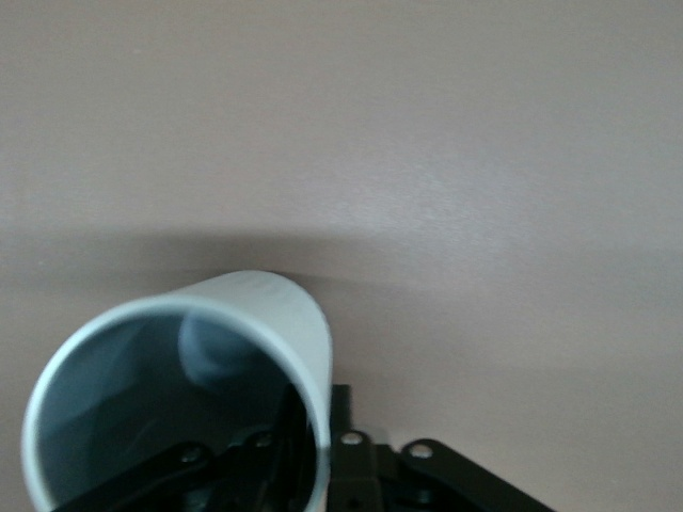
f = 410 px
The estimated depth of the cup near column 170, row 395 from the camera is 181mm.
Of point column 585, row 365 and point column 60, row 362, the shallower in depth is point column 60, row 362.
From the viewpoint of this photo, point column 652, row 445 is 206mm away.
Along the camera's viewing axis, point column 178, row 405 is 182mm out.
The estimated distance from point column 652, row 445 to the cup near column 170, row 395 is 236mm.
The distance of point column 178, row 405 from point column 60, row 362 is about 75mm.
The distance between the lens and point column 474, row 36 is 192mm.
